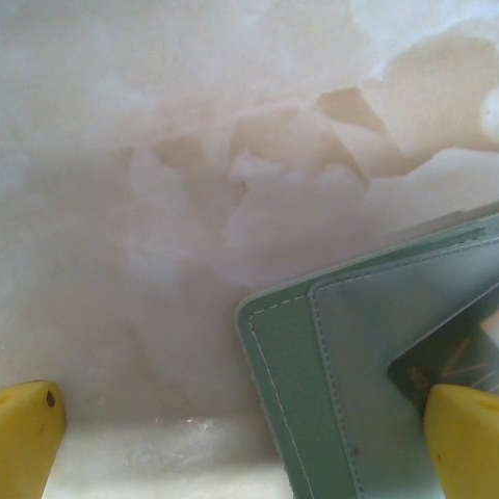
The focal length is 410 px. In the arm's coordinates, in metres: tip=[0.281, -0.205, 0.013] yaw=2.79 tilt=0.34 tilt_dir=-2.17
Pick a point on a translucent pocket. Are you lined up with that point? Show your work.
Translucent pocket: at (481, 348)
Going straight down, the gripper lands at: (243, 397)
Gap right in the picture ≈ 0.054 m
Gap up in the picture ≈ 0.012 m
Picture right, in the arm's axes = (cos(yaw), sin(yaw)) = (cos(2.79), sin(2.79)) = (-0.939, 0.344)
Picture up, in the arm's axes = (-sin(yaw), cos(yaw)) = (-0.344, -0.939)
Move = gap right · picture right + gap up · picture up = 0.054 · (-0.939, 0.344) + 0.012 · (-0.344, -0.939) = (-0.055, 0.007) m
New position = tip + move = (0.281, -0.205) + (-0.055, 0.007) = (0.226, -0.198) m
Distance to move = √((-0.055)² + 0.007²) = 0.055 m
Lined up (within 0.02 m)? 0.055 ≥ 0.02, so no
